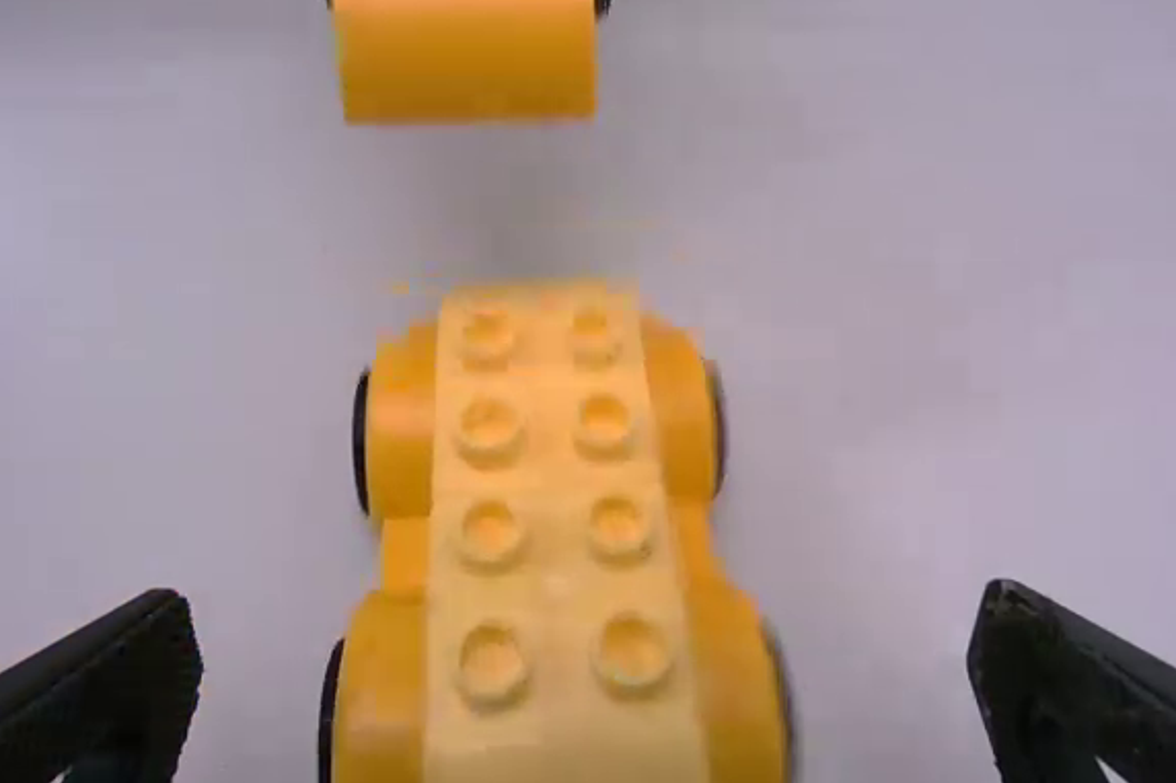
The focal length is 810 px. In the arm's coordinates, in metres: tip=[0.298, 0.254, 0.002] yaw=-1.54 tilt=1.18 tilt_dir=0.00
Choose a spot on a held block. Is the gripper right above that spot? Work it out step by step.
Held block: at (467, 17)
Spot straight below the gripper: (581, 640)
Error right in the picture ≈ -0.015 m
Error up in the picture ≈ 0.057 m
Picture right, in the arm's axes = (cos(yaw), sin(yaw)) = (cos(-1.54), sin(-1.54)) = (0.031, -1.000)
Picture up, in the arm's axes = (-sin(yaw), cos(yaw)) = (1.000, 0.031)
Move = error right × picture right + error up × picture up = -0.015 × (0.031, -1.000) + 0.057 × (1.000, 0.031) = (0.057, 0.017) m
Target = tip + move = (0.298, 0.254) + (0.057, 0.017) = (0.355, 0.271) m
Length of the move = √(0.057² + 0.017²) = 0.059 m
Lined up (within 0.02 m)? 0.059 ≥ 0.02, so no
